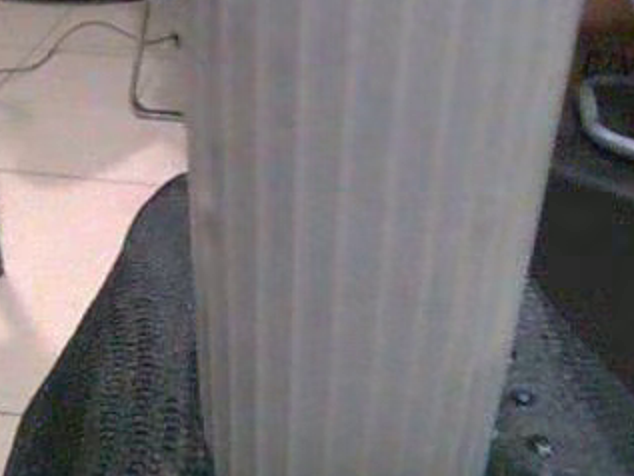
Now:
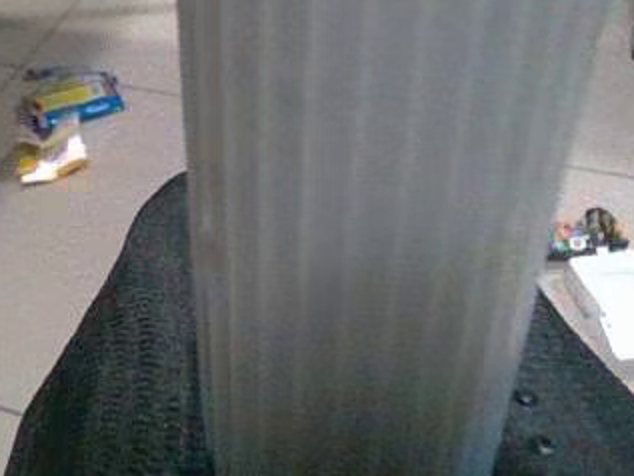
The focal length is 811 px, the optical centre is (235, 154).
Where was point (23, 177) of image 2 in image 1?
out of view
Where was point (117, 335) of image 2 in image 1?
on the gripper
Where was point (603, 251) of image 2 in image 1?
out of view
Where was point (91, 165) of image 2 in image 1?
out of view
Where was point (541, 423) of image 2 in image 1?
on the gripper
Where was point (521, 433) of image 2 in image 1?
on the gripper
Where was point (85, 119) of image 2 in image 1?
out of view
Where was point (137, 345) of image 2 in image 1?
on the gripper
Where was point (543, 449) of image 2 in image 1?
on the gripper
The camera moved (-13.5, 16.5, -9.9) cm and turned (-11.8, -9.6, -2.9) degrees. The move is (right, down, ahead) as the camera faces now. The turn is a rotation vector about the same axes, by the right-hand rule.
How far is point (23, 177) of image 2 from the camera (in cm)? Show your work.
Match in image 1: out of view, so can't triangulate
Depth by eye ≈ 108.8 cm
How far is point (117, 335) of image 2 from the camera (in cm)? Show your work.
Match in image 1: it moves with the camera, so can't triangulate
Depth by eye ≈ 6.4 cm
